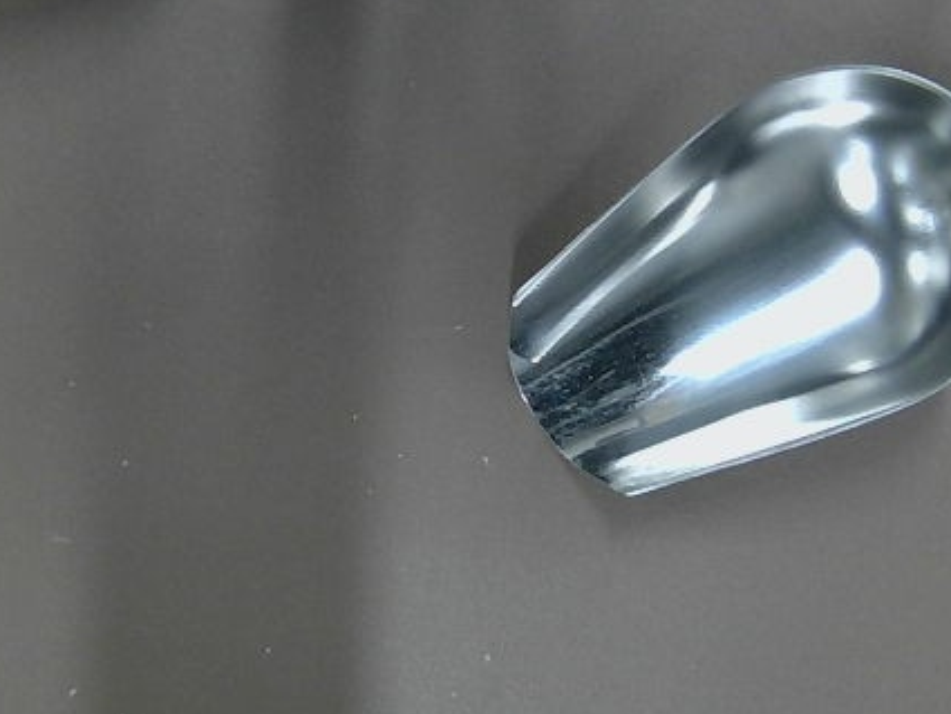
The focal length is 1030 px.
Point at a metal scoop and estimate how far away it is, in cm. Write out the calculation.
Pixel: (784, 274)
Opposite edges: (807, 74), (921, 399)
Apparent size = √((921 − 807)² + (399 − 74)²) = 344 px
Real size ≈ 9.5 cm
Distance from the camera = focal length × real size ÷ apparent size = 1030 × 9.5 ÷ 344 = 28.4 cm
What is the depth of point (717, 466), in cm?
30.5
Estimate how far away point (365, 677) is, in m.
0.328
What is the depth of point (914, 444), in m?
0.322
